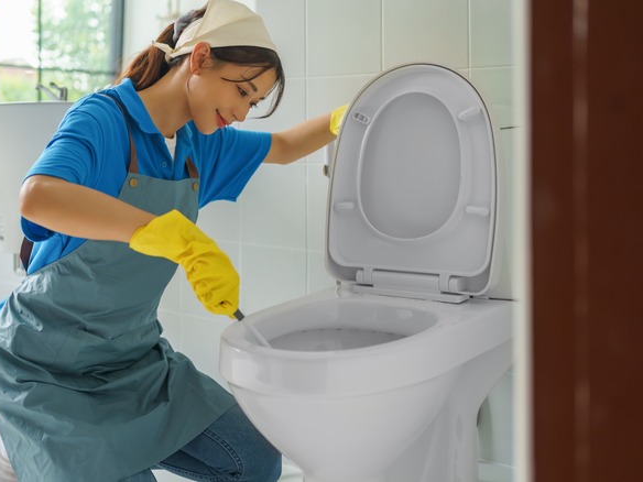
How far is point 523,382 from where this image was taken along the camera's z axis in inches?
10.3

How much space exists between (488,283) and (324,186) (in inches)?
18.7

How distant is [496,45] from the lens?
1459 mm

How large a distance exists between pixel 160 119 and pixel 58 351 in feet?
1.43

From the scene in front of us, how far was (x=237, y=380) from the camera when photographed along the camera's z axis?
1090mm

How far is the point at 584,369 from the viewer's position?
241mm

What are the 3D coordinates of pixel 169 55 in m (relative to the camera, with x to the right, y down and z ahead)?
(-0.27, -0.32, 1.38)

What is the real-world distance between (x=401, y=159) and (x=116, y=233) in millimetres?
587

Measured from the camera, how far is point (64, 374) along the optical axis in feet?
4.27

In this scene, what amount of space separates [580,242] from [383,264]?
1.24 meters

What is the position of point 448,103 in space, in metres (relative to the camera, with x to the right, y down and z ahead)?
(0.22, -0.24, 1.38)

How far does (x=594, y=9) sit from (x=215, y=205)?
66.3 inches

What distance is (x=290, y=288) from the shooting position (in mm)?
1761

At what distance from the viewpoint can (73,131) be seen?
3.86 ft

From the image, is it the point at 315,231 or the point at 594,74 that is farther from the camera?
the point at 315,231

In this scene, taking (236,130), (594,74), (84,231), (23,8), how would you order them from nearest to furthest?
(594,74) → (84,231) → (236,130) → (23,8)

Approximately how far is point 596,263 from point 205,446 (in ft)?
4.09

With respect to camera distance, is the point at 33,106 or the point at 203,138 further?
the point at 33,106

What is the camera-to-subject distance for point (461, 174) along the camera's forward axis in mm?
1381

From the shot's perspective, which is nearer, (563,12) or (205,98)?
(563,12)

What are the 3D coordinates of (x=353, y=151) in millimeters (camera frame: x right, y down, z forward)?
(61, -168, 1502)

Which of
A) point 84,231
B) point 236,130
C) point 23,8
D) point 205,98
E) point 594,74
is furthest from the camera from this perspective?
point 23,8

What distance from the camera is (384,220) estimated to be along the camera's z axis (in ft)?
4.89
